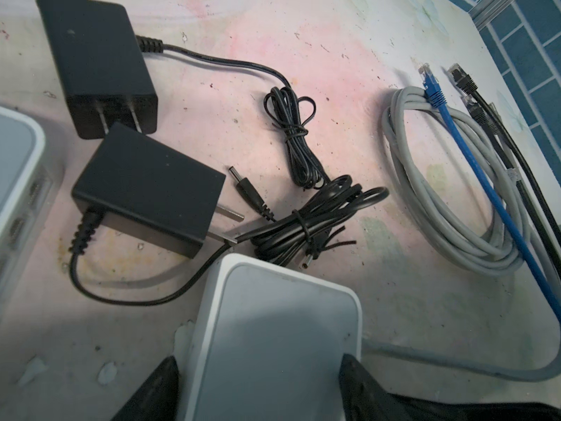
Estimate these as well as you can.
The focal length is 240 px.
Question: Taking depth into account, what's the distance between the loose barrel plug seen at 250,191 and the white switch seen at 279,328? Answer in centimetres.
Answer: About 7.2 cm.

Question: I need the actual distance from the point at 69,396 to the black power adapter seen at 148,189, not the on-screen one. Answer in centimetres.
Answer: 7.5 cm or so.

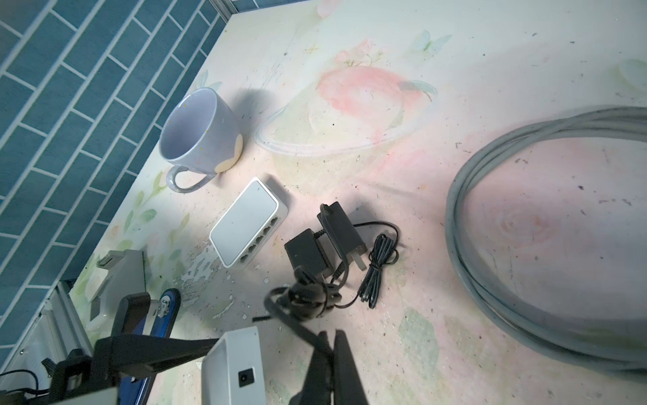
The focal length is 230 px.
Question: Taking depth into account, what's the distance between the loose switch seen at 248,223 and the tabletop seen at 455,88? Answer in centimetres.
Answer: About 29.2 cm.

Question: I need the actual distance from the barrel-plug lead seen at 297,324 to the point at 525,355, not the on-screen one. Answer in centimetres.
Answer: 18.9 cm or so.

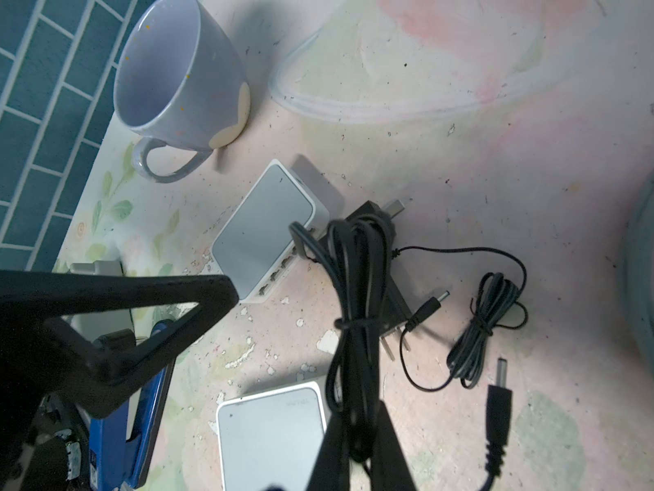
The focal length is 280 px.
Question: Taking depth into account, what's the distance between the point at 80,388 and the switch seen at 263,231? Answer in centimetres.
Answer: About 14.6 cm.

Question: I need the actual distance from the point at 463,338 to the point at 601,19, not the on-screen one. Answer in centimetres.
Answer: 20.5 cm or so.

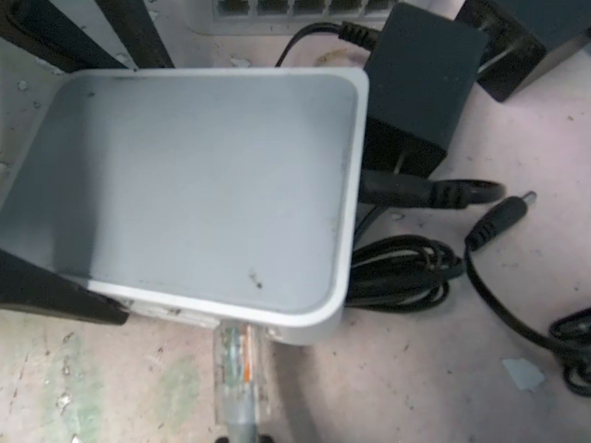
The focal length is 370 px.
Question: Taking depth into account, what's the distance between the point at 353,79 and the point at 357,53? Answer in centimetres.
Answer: About 6.7 cm.

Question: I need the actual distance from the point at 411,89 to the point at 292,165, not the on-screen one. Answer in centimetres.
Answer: 5.6 cm or so.

